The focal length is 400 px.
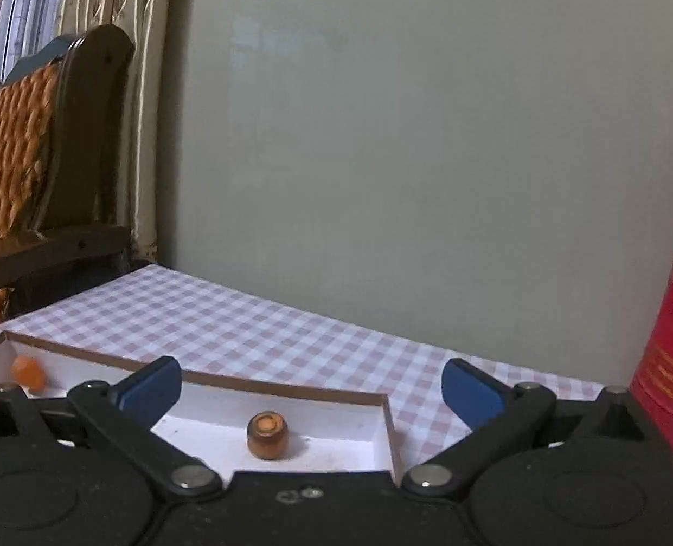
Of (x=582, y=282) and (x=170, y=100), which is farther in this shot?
(x=170, y=100)

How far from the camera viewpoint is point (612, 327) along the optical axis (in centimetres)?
39.4

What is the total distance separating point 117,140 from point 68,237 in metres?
0.19

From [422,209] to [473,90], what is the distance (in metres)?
0.15

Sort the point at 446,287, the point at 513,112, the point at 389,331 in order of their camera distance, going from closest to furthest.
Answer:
the point at 513,112, the point at 446,287, the point at 389,331

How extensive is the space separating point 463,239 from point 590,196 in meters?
0.16

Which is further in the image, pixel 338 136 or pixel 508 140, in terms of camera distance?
pixel 338 136

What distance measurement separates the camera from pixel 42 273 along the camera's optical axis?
46.6 centimetres

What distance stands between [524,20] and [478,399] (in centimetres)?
44.3

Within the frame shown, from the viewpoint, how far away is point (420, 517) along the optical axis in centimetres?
4.9

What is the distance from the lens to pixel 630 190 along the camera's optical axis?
1.161 feet

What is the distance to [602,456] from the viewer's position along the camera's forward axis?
0.183 feet

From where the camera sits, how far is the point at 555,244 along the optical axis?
0.41 metres

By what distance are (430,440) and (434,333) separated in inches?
8.32

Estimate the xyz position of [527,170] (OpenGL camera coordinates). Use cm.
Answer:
(21.3, 11.1, -40.4)

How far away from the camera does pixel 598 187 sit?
1.217 feet

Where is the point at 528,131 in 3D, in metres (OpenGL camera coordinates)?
(0.214, 0.155, -0.392)

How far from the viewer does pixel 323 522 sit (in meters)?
0.05

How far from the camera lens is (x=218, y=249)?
0.61 m

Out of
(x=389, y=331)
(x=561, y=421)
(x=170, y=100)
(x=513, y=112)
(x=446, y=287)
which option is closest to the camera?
(x=561, y=421)

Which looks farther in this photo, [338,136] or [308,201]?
[308,201]

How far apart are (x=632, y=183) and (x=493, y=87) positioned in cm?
19.2

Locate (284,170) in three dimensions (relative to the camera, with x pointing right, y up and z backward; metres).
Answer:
(-0.070, 0.139, -0.534)
